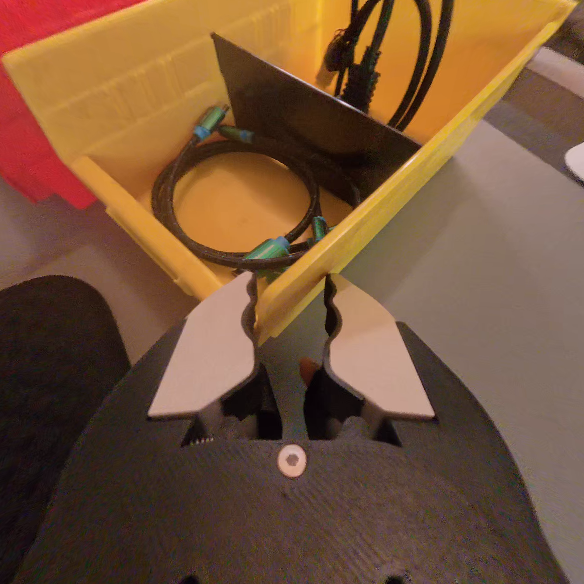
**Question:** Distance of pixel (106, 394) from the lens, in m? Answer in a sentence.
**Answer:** Measured from the camera, pixel (106, 394) is 0.144 m away.

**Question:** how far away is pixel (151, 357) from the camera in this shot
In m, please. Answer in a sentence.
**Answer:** The depth of pixel (151, 357) is 0.077 m.

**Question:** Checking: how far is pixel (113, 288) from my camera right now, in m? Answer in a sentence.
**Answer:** Seen from the camera, pixel (113, 288) lies at a depth of 0.193 m.

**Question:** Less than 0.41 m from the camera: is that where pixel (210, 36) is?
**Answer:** Yes.

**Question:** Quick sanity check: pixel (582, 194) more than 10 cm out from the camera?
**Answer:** Yes.

